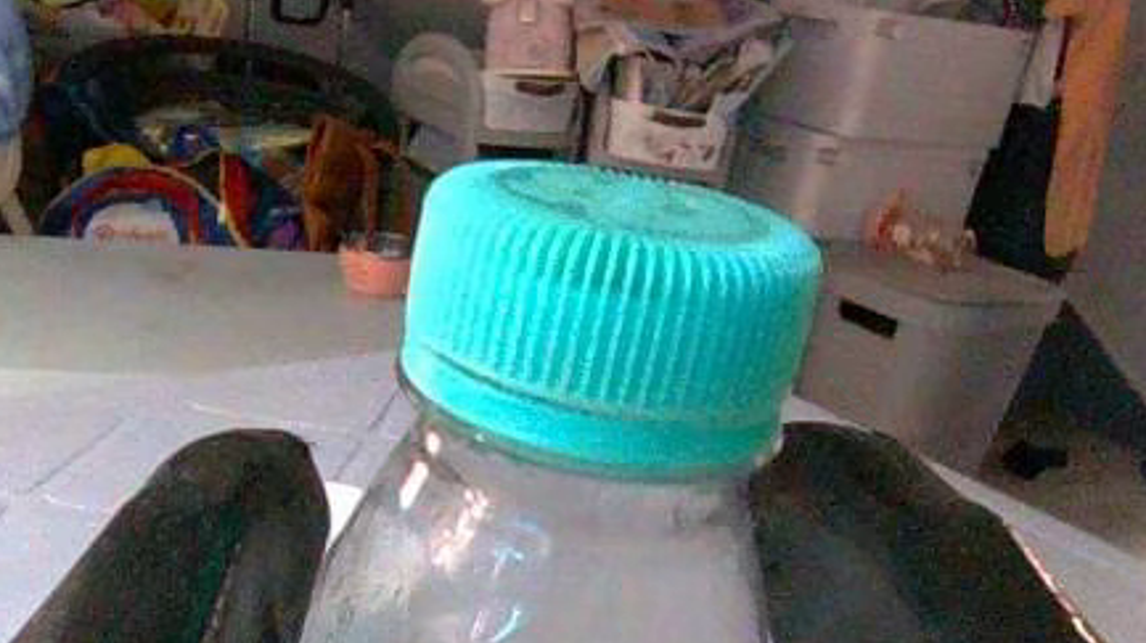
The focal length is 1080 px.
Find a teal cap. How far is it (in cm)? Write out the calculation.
Location: (602, 316)
Edge pixels: (411, 280), (798, 358)
Apparent span = √((798 - 411)² + (358 - 280)²) = 395 px
True span ≈ 2.8 cm
Depth = focal length × true span / apparent span = 1080 × 2.8 / 395 = 7.7 cm
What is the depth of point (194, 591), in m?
0.072
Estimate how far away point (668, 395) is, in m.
0.072
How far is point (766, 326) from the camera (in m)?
0.072
